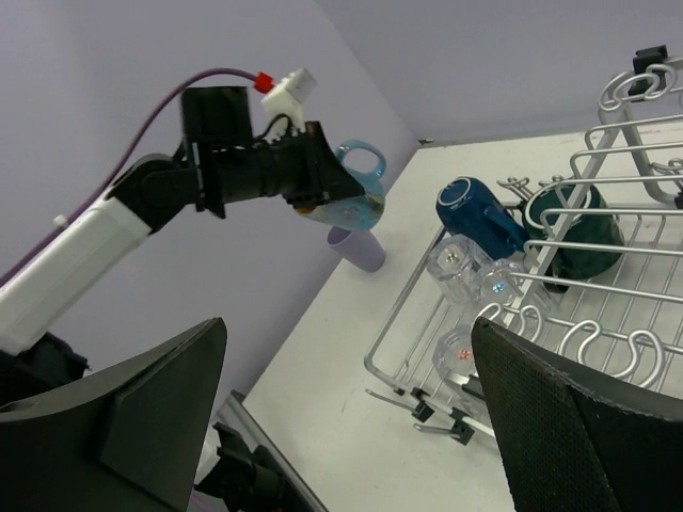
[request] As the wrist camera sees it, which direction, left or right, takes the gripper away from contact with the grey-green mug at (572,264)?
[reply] left
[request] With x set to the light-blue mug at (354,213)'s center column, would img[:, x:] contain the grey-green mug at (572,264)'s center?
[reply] yes
